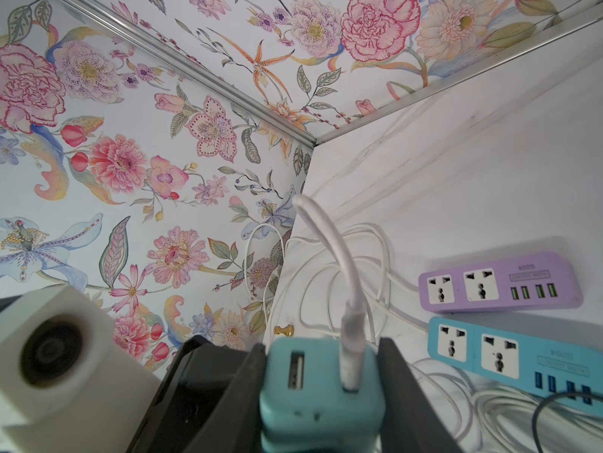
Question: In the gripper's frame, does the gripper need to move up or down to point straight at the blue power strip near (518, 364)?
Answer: Down.

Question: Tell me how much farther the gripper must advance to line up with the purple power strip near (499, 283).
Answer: 16.5 centimetres.

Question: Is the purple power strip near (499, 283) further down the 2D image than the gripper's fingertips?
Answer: No.

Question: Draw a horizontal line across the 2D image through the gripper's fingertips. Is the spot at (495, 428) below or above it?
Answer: Below.

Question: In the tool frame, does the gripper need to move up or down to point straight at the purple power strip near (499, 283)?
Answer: Down.

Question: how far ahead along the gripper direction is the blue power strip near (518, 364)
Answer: 10.5 centimetres.

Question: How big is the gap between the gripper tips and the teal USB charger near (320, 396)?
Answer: 2.0 centimetres.

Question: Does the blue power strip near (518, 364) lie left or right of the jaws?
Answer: Right.

